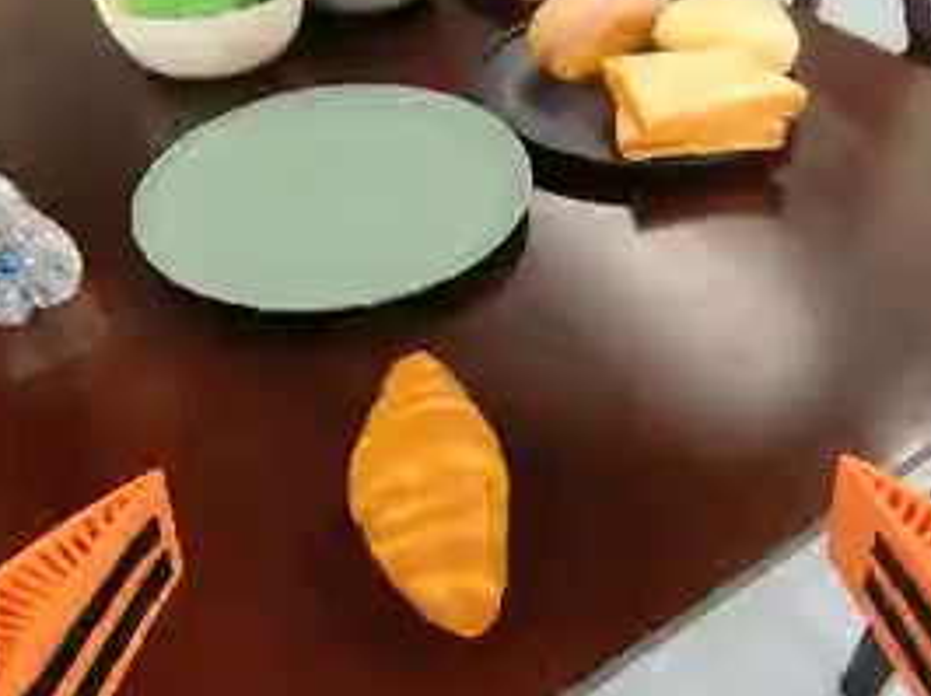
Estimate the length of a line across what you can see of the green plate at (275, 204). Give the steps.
Real size: about 25.1 cm
Edge pixels: (130, 218), (531, 182)
Size in the image = sqrt((531 - 130)^2 + (218 - 182)^2) = 403 px
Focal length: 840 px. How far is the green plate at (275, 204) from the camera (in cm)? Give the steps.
Depth = focal length * real size / size in the image = 840 * 25.1 / 403 = 52.3 cm
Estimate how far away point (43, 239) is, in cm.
45.8
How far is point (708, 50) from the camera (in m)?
0.628
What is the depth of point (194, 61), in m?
0.654
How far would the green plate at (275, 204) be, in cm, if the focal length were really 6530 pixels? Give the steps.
Depth = focal length * real size / size in the image = 6530 * 25.1 / 403 = 406.7 cm
